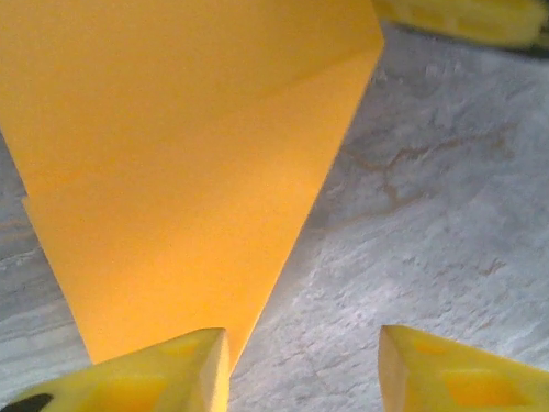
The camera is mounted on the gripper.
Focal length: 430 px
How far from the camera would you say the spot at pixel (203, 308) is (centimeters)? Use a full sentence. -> The depth of the spot at pixel (203, 308) is 12.8cm.
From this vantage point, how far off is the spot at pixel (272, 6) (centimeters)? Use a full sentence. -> Measured from the camera, the spot at pixel (272, 6) is 10.1cm away.
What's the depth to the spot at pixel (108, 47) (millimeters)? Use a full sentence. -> In camera coordinates, the spot at pixel (108, 47) has a depth of 114mm.
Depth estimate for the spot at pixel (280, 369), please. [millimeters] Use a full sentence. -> From the viewpoint of this photo, the spot at pixel (280, 369) is 145mm away.
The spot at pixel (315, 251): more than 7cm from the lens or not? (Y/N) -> Y
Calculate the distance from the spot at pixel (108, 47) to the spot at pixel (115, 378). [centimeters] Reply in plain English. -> Straight-line distance, the spot at pixel (108, 47) to the spot at pixel (115, 378): 8.3cm.
